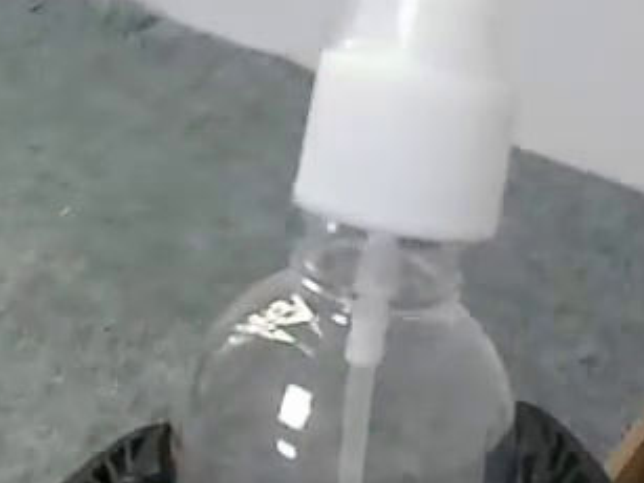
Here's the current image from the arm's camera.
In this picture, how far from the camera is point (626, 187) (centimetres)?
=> 45 cm
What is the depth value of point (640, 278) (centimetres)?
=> 41 cm
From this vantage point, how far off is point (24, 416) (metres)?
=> 0.36 m
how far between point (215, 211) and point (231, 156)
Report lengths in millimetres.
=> 33 mm
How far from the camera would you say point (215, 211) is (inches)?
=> 16 in
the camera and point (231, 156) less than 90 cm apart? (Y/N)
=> Y
